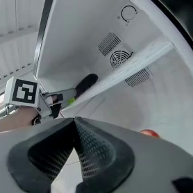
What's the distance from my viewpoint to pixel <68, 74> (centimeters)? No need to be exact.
~41 centimeters.

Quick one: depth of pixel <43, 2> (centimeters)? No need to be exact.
~134 centimeters.

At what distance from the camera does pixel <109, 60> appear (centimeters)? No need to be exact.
~37 centimeters.

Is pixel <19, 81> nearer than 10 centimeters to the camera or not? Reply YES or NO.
NO.

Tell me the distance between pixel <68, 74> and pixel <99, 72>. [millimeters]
~127 millimeters.

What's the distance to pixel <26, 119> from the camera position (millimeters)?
~223 millimeters.

